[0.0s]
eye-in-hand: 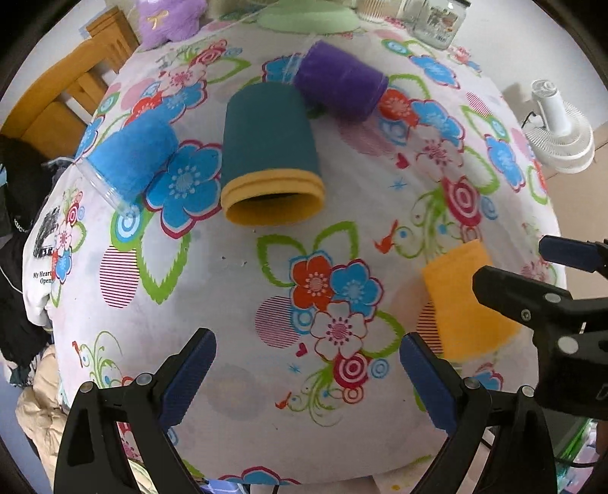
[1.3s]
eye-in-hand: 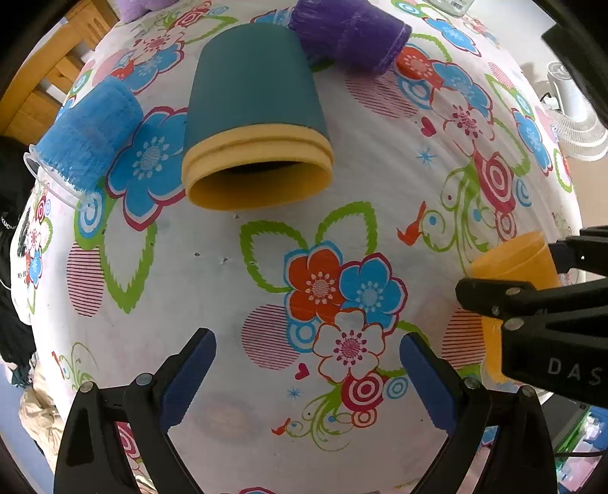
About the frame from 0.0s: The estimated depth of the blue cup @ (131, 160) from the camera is 0.130 m.
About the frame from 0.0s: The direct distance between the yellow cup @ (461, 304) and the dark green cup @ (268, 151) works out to 0.156 m.
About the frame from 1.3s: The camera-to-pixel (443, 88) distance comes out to 0.131 m.
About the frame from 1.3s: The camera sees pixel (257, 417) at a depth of 0.122 m.
